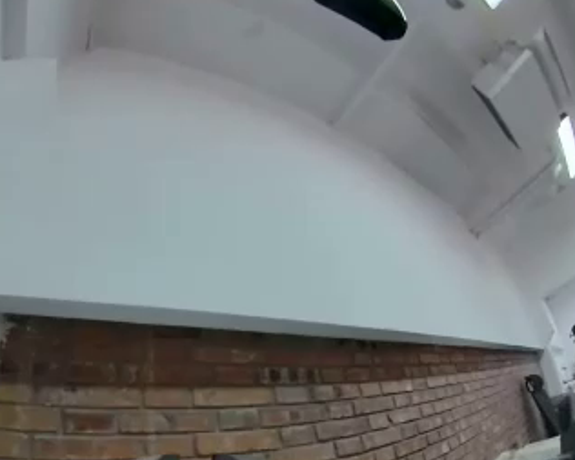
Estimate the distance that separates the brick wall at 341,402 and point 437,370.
Close to 79.3 centimetres.

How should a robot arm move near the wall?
Move slowly and keep clear of it, since it is fixed and hard.

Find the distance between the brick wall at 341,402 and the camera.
Somewhere near 79.5 centimetres.

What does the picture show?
A tilted, wide-angle indoor view of a wall that is white above and exposed brick below, with a pale ceiling and bright lights at the upper right.

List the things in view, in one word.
Wall, ceiling, bricks, lights

